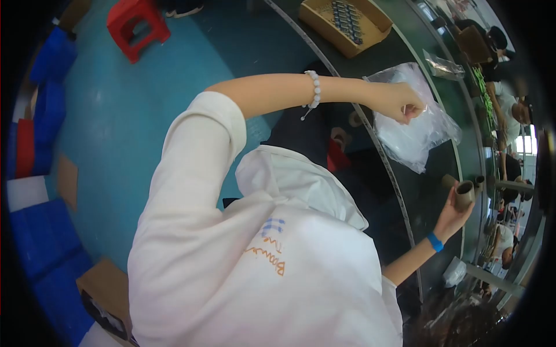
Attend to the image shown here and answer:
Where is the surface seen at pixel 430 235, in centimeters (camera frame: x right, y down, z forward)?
(36.2, 15.5, 28.9)

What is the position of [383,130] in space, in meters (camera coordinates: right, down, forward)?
(0.224, -0.089, 0.330)

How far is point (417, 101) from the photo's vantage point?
0.726ft

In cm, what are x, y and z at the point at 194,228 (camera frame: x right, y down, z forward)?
(-6.0, 4.0, 11.0)

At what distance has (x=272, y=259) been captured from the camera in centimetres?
14.6

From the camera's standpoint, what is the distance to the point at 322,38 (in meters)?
0.307

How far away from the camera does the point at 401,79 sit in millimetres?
313

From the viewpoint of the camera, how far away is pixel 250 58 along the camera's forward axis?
1.042 m

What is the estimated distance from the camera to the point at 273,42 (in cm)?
101.6

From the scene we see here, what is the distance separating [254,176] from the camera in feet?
1.310

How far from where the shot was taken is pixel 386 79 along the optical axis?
1.000ft

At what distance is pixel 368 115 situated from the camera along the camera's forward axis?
32.8 centimetres
